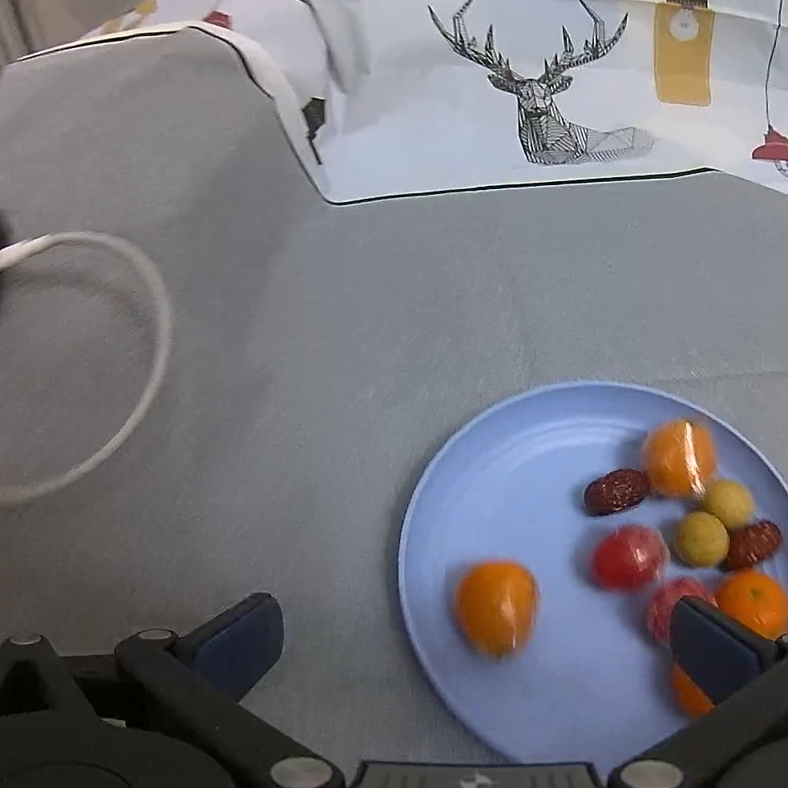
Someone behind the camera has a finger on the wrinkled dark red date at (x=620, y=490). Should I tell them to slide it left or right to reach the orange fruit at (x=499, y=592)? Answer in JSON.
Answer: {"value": "left"}
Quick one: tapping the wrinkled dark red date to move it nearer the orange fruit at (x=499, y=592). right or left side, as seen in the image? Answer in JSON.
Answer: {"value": "right"}
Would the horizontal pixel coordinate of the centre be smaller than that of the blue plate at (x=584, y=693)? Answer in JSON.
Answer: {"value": "yes"}
